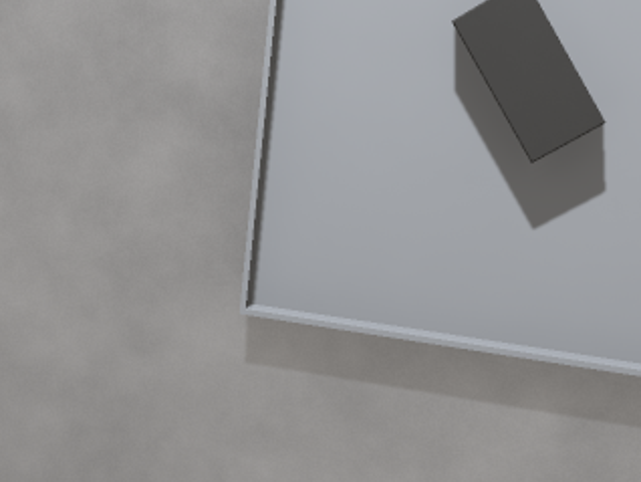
**What depth would a depth sensor at the camera report for the block at (529,71)? Roughly is fine. Write numbers in words.**
Thirty-six centimetres.

**How much distance lies between the spot at (331,166) and the block at (529,71), point to point? Roughly is fine. Write numbers in words.**
Eight centimetres.

**How far would I have to move to get from the spot at (517,226) to the spot at (605,263) in a straight line? Roughly is fine. Write numbers in words.**
Three centimetres.

**Camera-to-spot at (480,192) range? Roughly is fine. Write numbers in words.**
Thirty-nine centimetres.

**Now find how far the spot at (17,305) is from the spot at (480,192). Roughly is fine. Write numbers in words.**
Nineteen centimetres.

**how far is the spot at (158,140) from the spot at (311,305) in real life
Roughly is fine. Write numbers in words.**
Eight centimetres.

**Along the viewing direction, how far away is the spot at (331,166)? Roughly is fine. Write numbers in words.**
Thirty-nine centimetres.

**What's the camera's distance to the spot at (605,263)? Roughly is fine. Write numbers in words.**
Thirty-eight centimetres.

